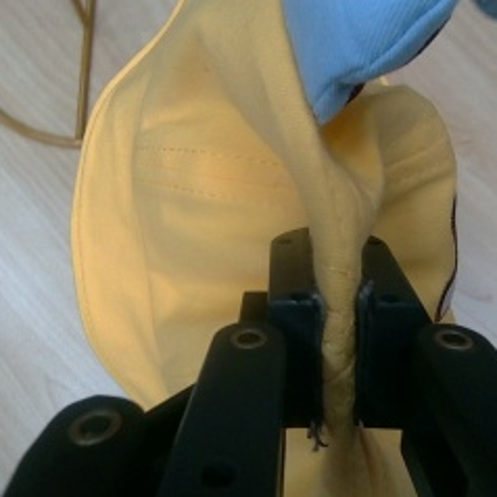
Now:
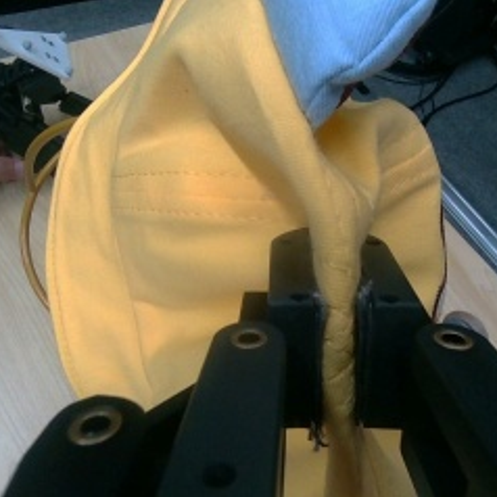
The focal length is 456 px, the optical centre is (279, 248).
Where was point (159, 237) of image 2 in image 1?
moved
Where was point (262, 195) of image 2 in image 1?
moved
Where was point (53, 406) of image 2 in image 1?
out of view
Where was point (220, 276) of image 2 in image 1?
moved
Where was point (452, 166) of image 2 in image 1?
out of view
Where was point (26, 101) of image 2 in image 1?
out of view
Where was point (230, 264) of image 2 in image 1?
moved
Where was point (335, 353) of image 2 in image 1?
moved
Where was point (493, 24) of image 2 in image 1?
out of view
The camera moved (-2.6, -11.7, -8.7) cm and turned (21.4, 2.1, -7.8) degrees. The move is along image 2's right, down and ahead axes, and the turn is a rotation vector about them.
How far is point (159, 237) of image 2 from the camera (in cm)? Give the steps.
Same point in image 1: it moved, so can't triangulate
Depth by eye: about 14.5 cm
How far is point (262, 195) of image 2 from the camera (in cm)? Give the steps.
Same point in image 1: it moved, so can't triangulate
Depth by eye: about 12.7 cm
